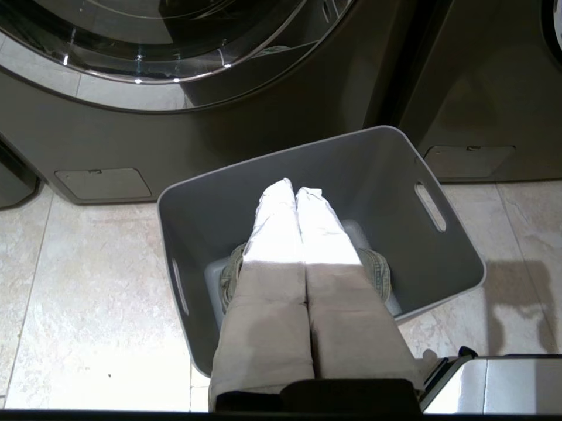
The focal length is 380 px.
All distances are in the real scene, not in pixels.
- What is the Euclidean distance between the spot at 401,126 and the spot at 259,56? Answer in a sentence.
- It's about 32 centimeters.
- Please compute the straight-line distance between the spot at 494,195 and the spot at 104,247. Tell me briefly.
- Straight line: 85 centimeters.
- What's the depth to the spot at 104,247? Tell me briefly.
- About 78 centimeters from the camera.
- Tell me: the spot at 401,126 or the spot at 494,195, which is nearer the camera? Answer in a sentence.
- The spot at 401,126 is the nearer one.
- how far away is the spot at 509,320 from the spot at 204,135
Answer in a sentence.
- The distance is about 66 centimeters.
- How much farther into the scene does the spot at 509,320 lie than the spot at 204,135? Answer in a sentence.
- The spot at 509,320 sits 10 centimeters further back.
- Can you tell how far the spot at 259,56 is from the camera? Tell me briefly.
- 50 centimeters or so.
- distance camera the spot at 41,228
Tell me briefly.
- Depth: 79 centimeters.
